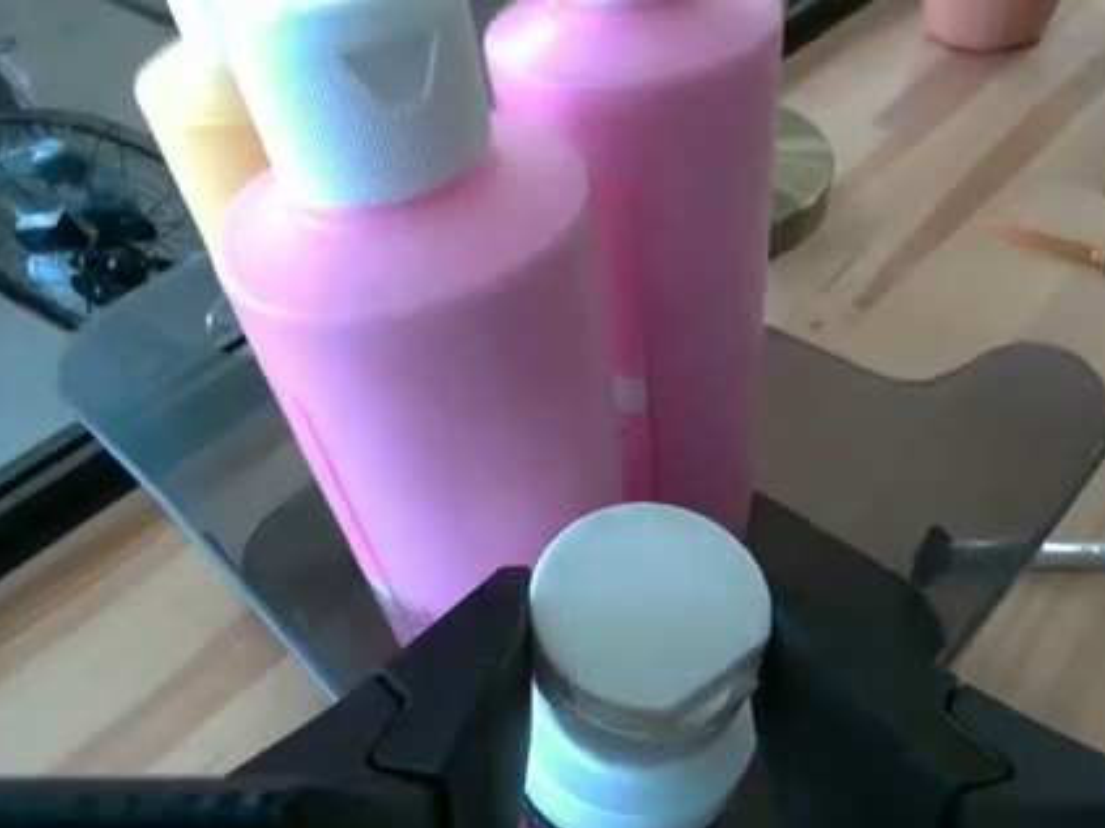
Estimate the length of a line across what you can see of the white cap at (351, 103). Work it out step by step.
True span ≈ 2.6 cm
Edges: (249, 103), (487, 103)
Apparent span = 487 − 249 = 238 px
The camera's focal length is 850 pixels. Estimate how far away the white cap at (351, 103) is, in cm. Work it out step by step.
Distance = focal length × true span / apparent span = 850 × 2.6 / 238 = 9.3 cm
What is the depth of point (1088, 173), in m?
0.33
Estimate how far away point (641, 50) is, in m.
0.12
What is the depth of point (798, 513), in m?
0.24
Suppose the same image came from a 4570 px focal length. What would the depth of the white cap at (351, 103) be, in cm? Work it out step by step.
Distance = focal length × true span / apparent span = 4570 × 2.6 / 238 = 49.9 cm
